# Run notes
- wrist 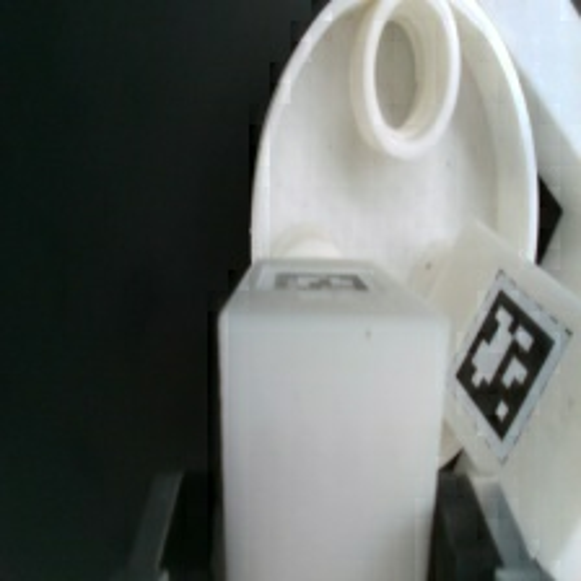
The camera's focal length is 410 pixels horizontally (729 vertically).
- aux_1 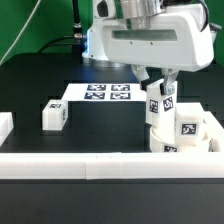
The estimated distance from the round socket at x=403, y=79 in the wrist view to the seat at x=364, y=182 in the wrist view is 1.1 inches.
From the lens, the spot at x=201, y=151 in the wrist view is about 6.3 inches away.
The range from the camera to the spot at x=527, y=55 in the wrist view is 5.6 inches.
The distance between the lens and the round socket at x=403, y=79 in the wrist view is 6.3 inches.
